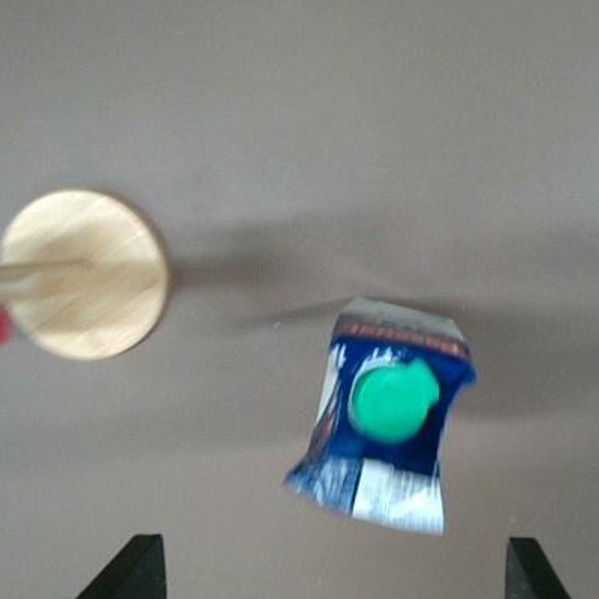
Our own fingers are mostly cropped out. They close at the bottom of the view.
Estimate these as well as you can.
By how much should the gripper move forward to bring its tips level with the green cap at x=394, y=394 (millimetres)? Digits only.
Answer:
76
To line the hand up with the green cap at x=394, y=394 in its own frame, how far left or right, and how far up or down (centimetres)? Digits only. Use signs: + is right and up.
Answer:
[2.0, 3.9]
